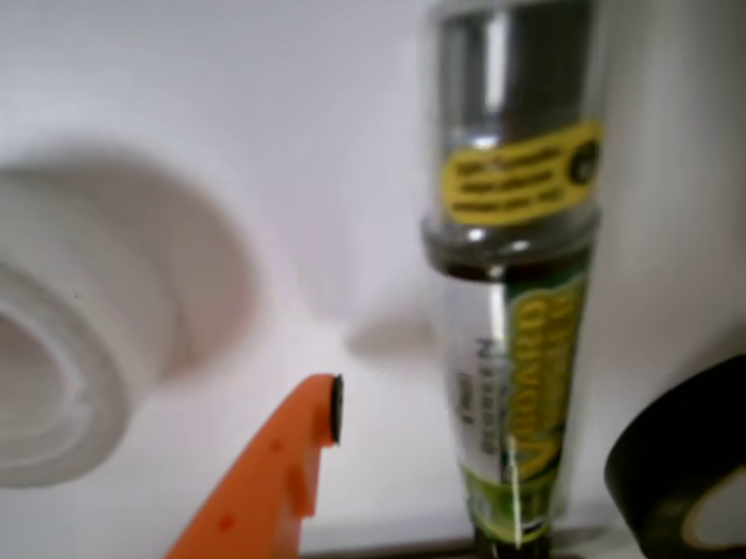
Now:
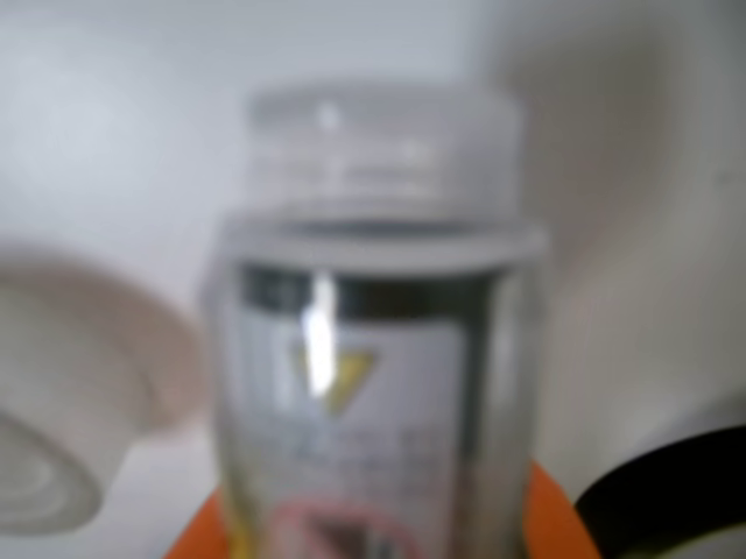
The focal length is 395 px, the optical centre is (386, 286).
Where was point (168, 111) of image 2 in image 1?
out of view
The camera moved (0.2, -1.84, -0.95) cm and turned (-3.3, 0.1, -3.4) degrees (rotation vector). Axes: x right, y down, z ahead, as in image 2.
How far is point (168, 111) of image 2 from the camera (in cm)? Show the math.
In image 1: out of view, so can't triangulate
Depth by eye: about 5.1 cm
